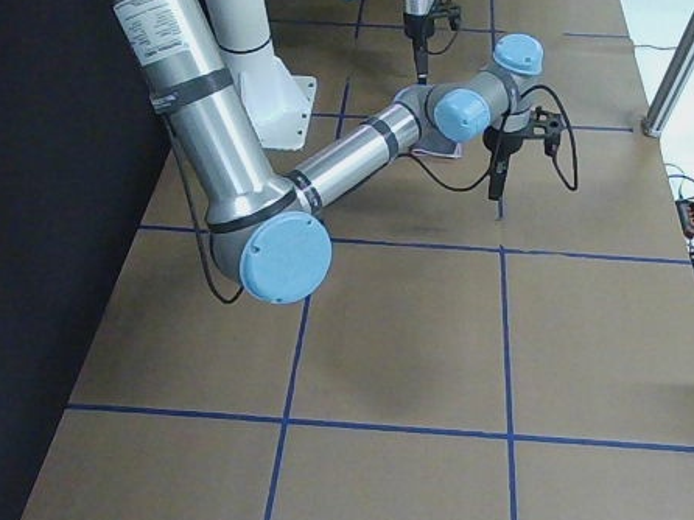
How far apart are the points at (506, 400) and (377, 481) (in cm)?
27.2
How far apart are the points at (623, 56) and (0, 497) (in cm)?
177.8
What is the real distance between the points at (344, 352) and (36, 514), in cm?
56.5
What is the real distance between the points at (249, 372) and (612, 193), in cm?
89.4
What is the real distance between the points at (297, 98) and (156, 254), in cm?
52.6
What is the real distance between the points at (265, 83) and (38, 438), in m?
0.887
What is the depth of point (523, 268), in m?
1.213
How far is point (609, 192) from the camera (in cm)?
133.3
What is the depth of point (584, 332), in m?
1.123
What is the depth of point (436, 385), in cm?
106.0
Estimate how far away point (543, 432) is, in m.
1.012
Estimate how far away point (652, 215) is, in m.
1.294
